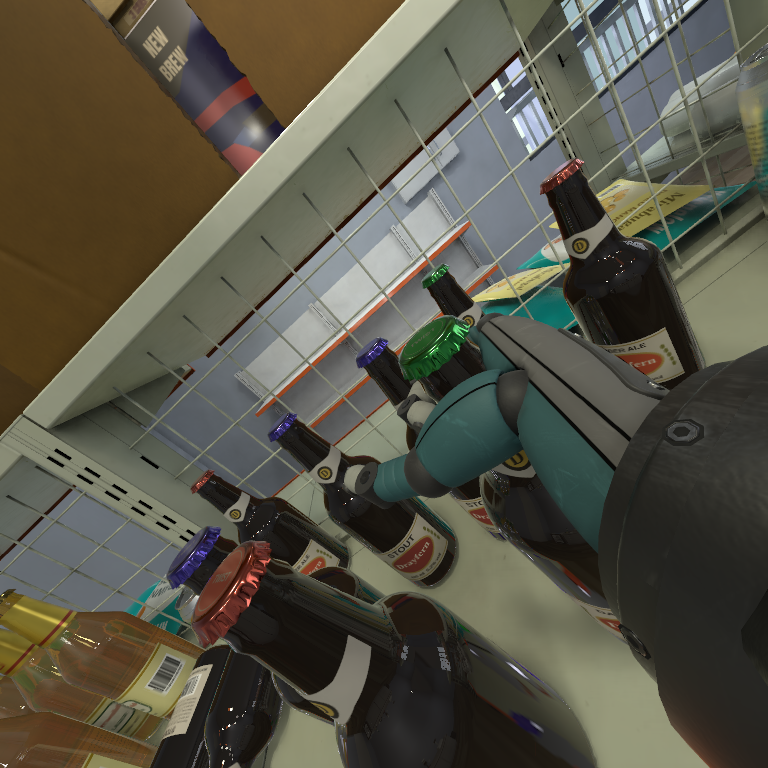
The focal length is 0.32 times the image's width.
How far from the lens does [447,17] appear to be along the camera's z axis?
223mm

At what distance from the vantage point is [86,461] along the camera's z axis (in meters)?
0.305

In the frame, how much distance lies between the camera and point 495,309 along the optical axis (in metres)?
0.509

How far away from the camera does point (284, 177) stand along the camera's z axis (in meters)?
0.242

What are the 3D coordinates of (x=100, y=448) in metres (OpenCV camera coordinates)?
(-0.322, 0.073, 0.319)

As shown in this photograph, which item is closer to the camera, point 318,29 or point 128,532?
point 318,29

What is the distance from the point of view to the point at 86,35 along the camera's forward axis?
0.215 metres

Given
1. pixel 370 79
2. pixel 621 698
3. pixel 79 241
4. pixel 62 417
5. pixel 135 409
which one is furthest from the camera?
pixel 135 409

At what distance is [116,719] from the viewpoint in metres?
0.376

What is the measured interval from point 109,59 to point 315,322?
242.6 centimetres

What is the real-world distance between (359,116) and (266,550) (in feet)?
1.080

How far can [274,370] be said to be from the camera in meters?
2.690

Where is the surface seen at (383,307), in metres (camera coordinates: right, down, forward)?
(-0.005, -0.711, 2.614)

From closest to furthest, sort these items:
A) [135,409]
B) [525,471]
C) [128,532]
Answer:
1. [525,471]
2. [135,409]
3. [128,532]

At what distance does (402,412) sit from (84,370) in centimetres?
34.0

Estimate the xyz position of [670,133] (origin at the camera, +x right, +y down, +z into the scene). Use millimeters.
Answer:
(592, -518, 581)

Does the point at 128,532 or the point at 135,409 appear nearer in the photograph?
the point at 135,409

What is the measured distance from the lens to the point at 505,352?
0.085 m

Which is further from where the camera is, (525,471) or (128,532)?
(128,532)

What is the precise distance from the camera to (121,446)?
13.34 inches

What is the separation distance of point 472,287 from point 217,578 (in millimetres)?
2480

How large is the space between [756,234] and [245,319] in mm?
769

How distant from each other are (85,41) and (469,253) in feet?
8.757
